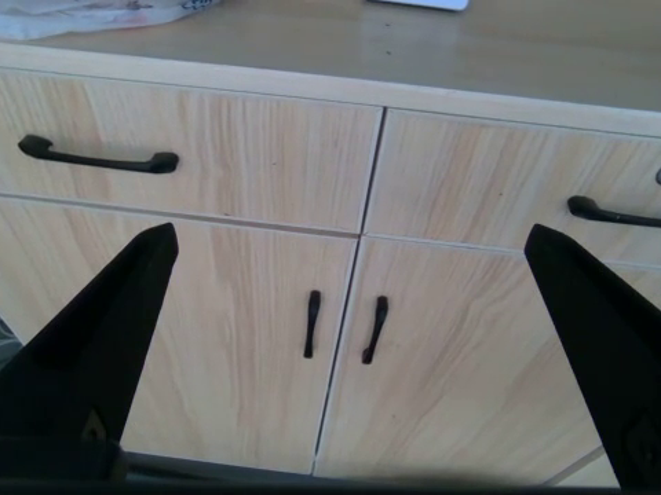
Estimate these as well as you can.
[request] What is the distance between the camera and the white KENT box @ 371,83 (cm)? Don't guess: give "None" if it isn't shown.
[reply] None
[request] please estimate depth for the spot at 650,245
Answer in cm.
[reply] about 39.8 centimeters
[request] Give me the range from the camera to the spot at 652,68. Answer in cm.
[reply] about 34.9 centimeters
[request] Estimate the distance from the camera to the black drawer handles @ 99,162. Answer in cm. Don't guess: give "None" if it isn't shown.
[reply] about 35.0 centimeters
